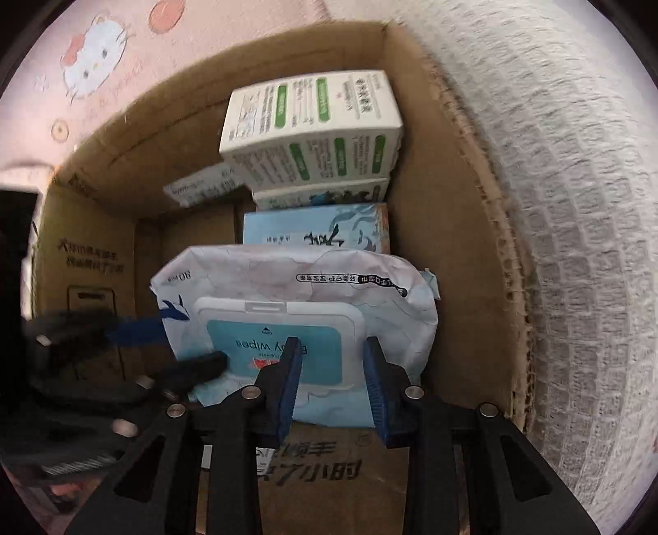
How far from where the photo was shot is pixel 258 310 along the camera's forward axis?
0.12m

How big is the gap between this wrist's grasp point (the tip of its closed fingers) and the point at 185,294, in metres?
0.09

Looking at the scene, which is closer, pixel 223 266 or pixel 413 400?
pixel 413 400

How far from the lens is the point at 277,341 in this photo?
0.12 m

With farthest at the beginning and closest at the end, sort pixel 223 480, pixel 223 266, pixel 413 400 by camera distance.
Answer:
pixel 223 266, pixel 413 400, pixel 223 480

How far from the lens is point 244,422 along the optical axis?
6.1 centimetres

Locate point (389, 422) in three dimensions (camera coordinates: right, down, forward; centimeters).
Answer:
(1.8, 4.4, 6.6)

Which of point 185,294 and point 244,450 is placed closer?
point 244,450

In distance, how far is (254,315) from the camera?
0.12 metres

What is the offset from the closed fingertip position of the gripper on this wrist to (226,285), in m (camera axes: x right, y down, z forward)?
(-0.057, -0.032, 0.003)

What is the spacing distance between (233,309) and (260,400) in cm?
5.7

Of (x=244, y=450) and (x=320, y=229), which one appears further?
(x=320, y=229)

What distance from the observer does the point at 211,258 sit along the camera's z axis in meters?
0.13

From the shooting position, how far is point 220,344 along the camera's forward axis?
0.433ft

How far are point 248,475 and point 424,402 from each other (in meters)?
0.06

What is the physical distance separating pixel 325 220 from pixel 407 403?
123 millimetres

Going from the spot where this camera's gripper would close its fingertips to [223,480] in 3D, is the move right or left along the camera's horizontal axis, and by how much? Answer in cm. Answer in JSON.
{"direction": "left", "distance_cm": 2.5}

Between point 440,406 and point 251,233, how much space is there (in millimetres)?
150

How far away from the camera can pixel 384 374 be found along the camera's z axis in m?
0.09

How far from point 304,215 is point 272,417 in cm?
12.8

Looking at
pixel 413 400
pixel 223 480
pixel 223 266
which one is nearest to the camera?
pixel 223 480

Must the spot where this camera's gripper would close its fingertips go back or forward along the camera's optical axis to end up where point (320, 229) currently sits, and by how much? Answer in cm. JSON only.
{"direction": "forward", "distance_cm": 3.3}

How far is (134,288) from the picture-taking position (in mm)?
202

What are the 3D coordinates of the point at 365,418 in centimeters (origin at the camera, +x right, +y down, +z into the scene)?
(2.3, 8.9, 14.3)

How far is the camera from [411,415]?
68 mm

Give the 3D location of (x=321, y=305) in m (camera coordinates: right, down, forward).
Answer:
(-0.003, 0.013, 0.115)

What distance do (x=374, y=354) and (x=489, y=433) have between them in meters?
0.06
